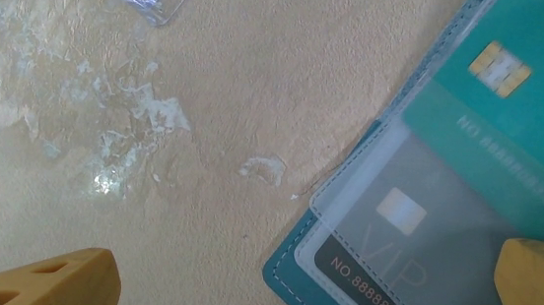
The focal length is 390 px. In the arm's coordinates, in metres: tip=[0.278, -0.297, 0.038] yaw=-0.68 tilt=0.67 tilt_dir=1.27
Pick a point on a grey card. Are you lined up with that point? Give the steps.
Grey card: pixel (403, 251)
Going straight down, the gripper lands at: (320, 249)
Gap right in the picture ≈ 0.024 m
Gap up in the picture ≈ 0.001 m
Picture right, in the arm's axes = (cos(yaw), sin(yaw)) = (cos(-0.68), sin(-0.68)) = (0.778, -0.629)
Picture up, in the arm's axes = (-sin(yaw), cos(yaw)) = (0.629, 0.778)
Move = gap right × picture right + gap up × picture up = 0.024 × (0.778, -0.629) + 0.001 × (0.629, 0.778) = (0.019, -0.014) m
New position = tip + move = (0.278, -0.297) + (0.019, -0.014) = (0.297, -0.311) m
Length of the move = √(0.019² + (-0.014)²) = 0.024 m
Lined up (within 0.02 m)? 0.024 ≥ 0.02, so no
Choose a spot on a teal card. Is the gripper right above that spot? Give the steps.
Teal card: pixel (541, 83)
Going straight down, the gripper lands at: (320, 249)
Gap right in the picture ≈ 0.057 m
Gap up in the picture ≈ 0.042 m
Picture right, in the arm's axes = (cos(yaw), sin(yaw)) = (cos(-0.68), sin(-0.68)) = (0.778, -0.629)
Picture up, in the arm's axes = (-sin(yaw), cos(yaw)) = (0.629, 0.778)
Move = gap right × picture right + gap up × picture up = 0.057 × (0.778, -0.629) + 0.042 × (0.629, 0.778) = (0.071, -0.003) m
New position = tip + move = (0.278, -0.297) + (0.071, -0.003) = (0.349, -0.300) m
Length of the move = √(0.071² + (-0.003)²) = 0.071 m
Lined up (within 0.02 m)? 0.071 ≥ 0.02, so no
